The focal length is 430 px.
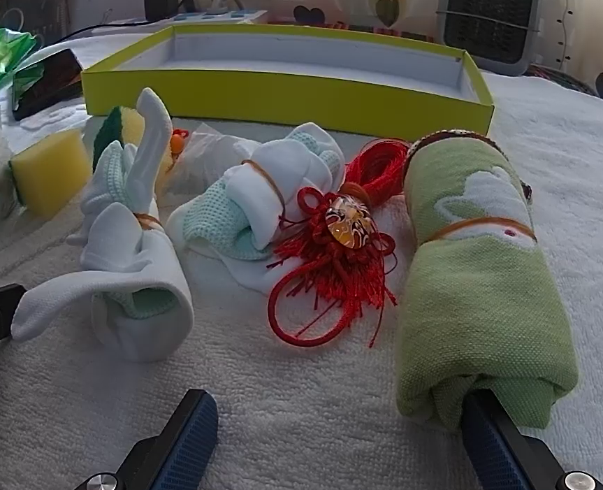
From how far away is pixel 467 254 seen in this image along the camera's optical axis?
0.396 ft

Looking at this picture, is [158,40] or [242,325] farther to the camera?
[158,40]

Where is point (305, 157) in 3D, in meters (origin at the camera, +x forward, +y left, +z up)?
(0.172, -0.001, 0.035)

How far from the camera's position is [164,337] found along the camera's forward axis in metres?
0.131

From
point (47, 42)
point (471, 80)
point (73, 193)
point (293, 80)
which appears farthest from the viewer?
point (47, 42)

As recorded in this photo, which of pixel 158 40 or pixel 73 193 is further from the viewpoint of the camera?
pixel 158 40

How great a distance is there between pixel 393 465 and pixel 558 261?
0.126m

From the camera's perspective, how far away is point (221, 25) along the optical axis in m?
0.366

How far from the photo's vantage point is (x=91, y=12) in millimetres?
625

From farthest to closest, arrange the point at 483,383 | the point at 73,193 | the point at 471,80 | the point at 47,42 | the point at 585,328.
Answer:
the point at 47,42, the point at 471,80, the point at 73,193, the point at 585,328, the point at 483,383

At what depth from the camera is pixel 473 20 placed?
41.3 centimetres

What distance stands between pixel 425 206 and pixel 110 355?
0.121 meters

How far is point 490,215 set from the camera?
0.130m

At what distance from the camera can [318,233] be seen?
0.162 metres

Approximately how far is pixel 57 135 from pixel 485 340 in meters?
0.221

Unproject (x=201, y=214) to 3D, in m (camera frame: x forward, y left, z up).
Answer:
(0.154, 0.037, 0.011)

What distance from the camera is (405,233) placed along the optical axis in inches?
7.28

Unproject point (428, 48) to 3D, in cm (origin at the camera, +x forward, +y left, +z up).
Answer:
(33.8, -10.7, 17.5)

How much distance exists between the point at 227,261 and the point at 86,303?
0.059 m

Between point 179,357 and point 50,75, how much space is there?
1.209ft

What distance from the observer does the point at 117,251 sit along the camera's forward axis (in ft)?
0.417

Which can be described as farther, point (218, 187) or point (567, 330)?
point (218, 187)
